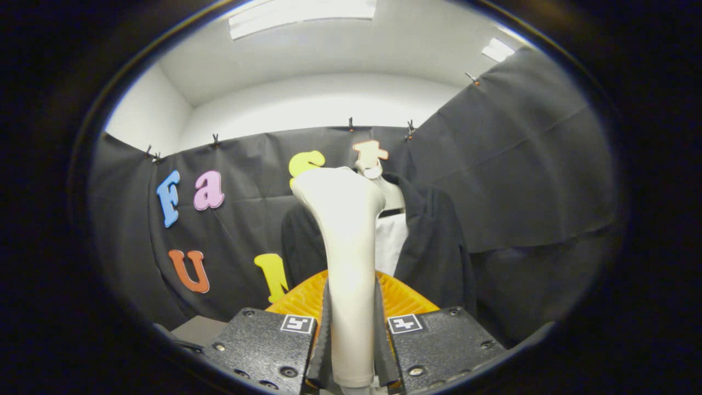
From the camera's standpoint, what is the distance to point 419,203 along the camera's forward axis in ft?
1.119

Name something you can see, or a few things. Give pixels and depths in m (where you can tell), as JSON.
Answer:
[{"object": "dark jacket", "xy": [433, 246], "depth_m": 0.316}, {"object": "garment steamer", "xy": [345, 246]}, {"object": "white shirt", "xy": [390, 244], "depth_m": 0.320}]

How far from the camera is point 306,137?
86.7 cm

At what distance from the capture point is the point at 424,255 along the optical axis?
0.998 feet

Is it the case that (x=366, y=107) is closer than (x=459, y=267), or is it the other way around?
(x=459, y=267)

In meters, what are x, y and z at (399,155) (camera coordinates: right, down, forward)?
(0.272, -0.324, 1.054)

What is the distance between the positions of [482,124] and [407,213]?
1.773 feet

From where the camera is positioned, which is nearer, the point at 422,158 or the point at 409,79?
the point at 422,158

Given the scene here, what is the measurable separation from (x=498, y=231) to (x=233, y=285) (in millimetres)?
1159

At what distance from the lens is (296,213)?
0.340 metres

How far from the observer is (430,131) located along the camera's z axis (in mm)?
821

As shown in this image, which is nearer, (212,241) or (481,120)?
(481,120)

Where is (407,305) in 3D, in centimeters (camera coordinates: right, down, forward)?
(3.0, 7.0, 8.2)

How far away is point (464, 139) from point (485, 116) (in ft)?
0.549

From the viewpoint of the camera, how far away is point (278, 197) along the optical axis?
0.750m

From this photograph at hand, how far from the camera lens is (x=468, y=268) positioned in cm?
32.4

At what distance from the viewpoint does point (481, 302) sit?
481mm

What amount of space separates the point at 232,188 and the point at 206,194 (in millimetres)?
162
